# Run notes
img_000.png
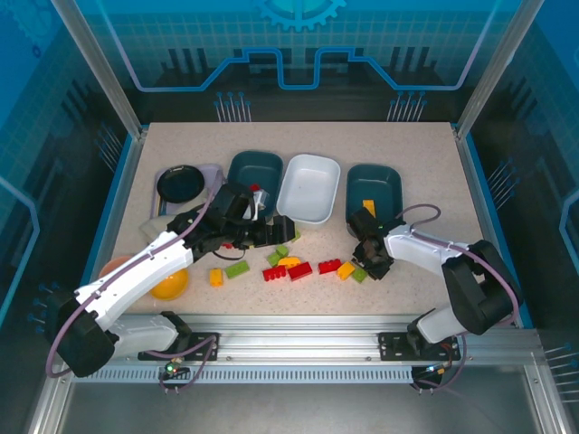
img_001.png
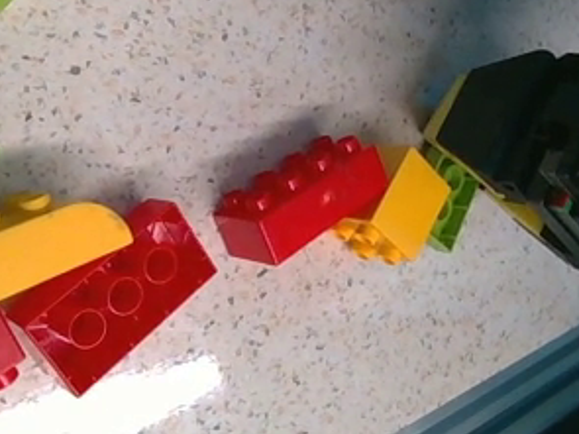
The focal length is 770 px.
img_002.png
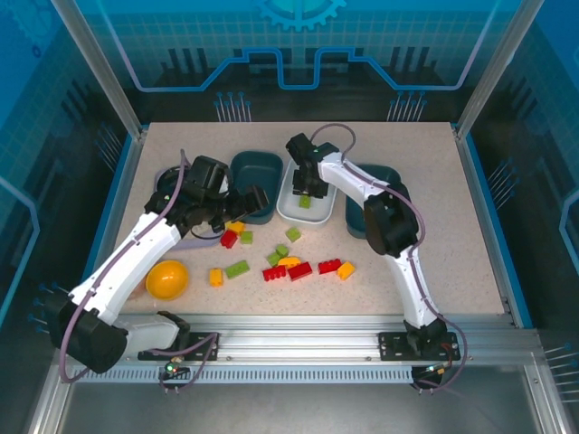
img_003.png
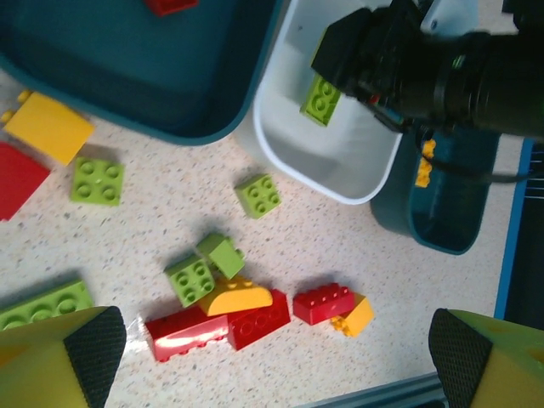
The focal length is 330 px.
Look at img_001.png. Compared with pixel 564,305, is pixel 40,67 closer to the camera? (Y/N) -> Y
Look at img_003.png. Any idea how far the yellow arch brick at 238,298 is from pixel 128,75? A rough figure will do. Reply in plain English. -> Measured in 3D, the distance from the yellow arch brick at 238,298 to pixel 128,75 is 0.20 m.
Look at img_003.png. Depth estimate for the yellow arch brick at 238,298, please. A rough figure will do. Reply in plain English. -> From the lens, the yellow arch brick at 238,298 is about 0.29 m away.
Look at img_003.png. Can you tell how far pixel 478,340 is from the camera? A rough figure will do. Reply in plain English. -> The estimated depth of pixel 478,340 from the camera is 0.07 m.
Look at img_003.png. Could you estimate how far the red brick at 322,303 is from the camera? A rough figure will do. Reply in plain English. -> The camera sees the red brick at 322,303 at a depth of 0.34 m.
